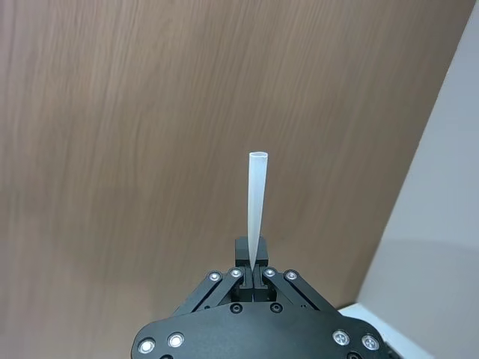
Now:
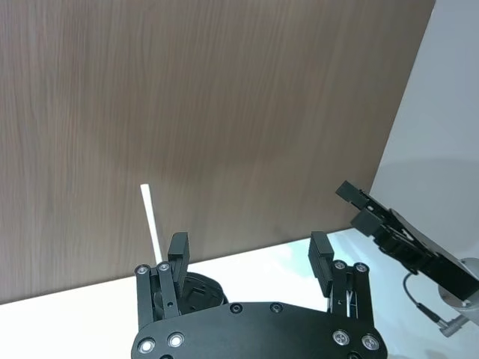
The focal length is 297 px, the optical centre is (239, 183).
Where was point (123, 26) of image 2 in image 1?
[113, 144]
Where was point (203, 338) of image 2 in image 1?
on the gripper
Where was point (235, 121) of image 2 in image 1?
[234, 227]
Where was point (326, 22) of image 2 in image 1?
[340, 123]
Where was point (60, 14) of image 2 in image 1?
[35, 138]
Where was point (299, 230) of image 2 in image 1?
hidden
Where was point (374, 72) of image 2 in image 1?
[384, 166]
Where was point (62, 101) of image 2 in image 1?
[29, 230]
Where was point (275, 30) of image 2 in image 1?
[286, 134]
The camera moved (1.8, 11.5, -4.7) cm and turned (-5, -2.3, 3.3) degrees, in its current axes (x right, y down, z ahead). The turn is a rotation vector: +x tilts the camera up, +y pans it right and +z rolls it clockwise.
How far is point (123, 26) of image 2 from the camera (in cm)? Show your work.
In image 1: (113, 144)
Lens distortion: small
With the camera's turn undone = (113, 144) rotated by (5, 2.3, -3.3) degrees = (122, 125)
Shift in y = 125 − 26 = 99 px
Pixels from centre = 125 − 183 = -58 px
Depth = (focal length × move down − pixels from centre × move ahead) / shift = (297 × 11.5 − (-58) × (-4.7)) / 99 = (3415.5 − 272.6) / 99 = 3142.9 / 99 = 31.7 cm
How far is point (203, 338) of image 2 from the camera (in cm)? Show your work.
In image 1: it moves with the camera, so can't triangulate
Depth ≈ 9.4 cm
